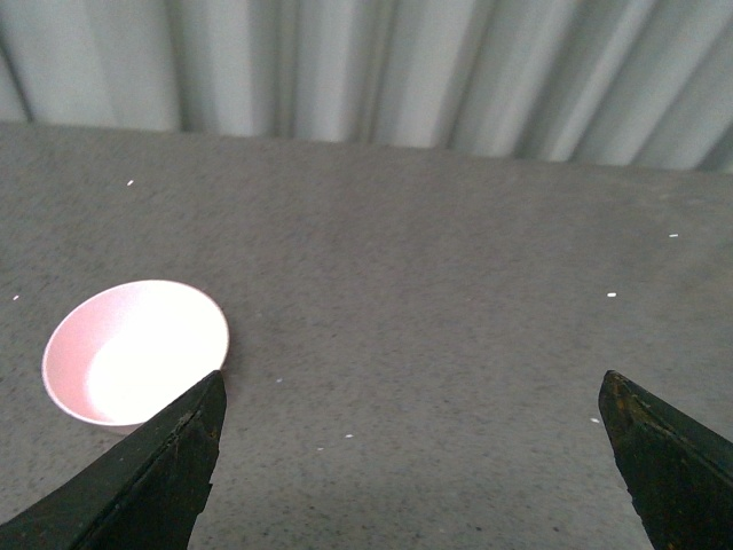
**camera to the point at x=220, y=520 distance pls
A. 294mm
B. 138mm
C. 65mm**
A

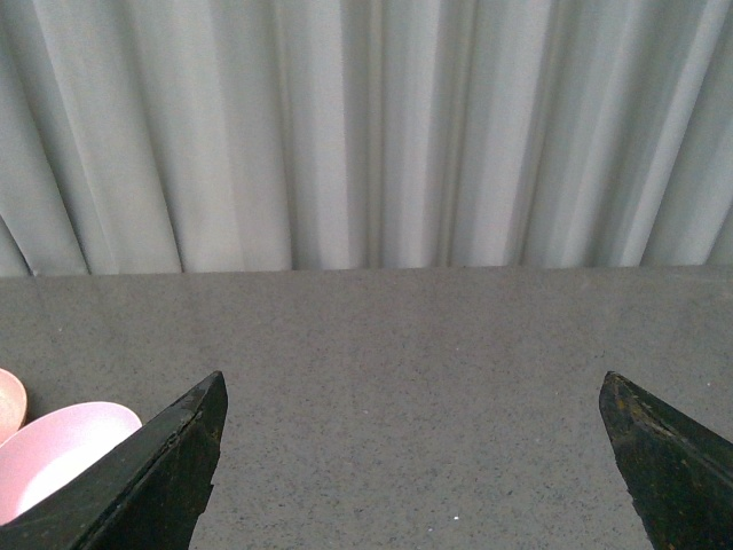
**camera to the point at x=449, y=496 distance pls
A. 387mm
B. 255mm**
A

